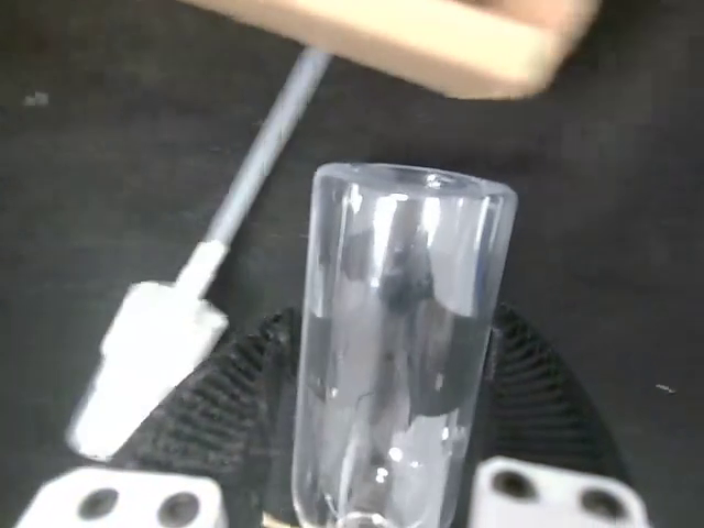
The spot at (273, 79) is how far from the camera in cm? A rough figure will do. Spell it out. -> twelve centimetres
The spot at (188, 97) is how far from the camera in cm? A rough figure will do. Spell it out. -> twelve centimetres
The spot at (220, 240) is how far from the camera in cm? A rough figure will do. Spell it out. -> thirteen centimetres
